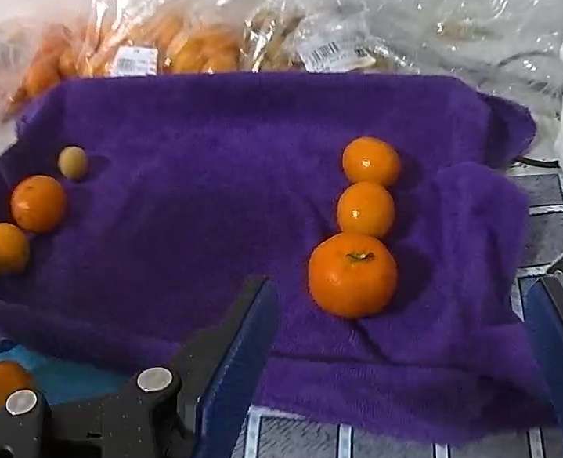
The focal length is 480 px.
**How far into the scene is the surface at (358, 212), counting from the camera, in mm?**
That's 250 mm.

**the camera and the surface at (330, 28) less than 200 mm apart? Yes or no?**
no

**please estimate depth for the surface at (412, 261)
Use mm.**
Looks like 252 mm.

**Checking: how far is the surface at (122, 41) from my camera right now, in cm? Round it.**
Somewhere near 41 cm.

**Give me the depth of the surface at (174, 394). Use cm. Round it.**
Its depth is about 8 cm.

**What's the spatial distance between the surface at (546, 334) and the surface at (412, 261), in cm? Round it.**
~16 cm

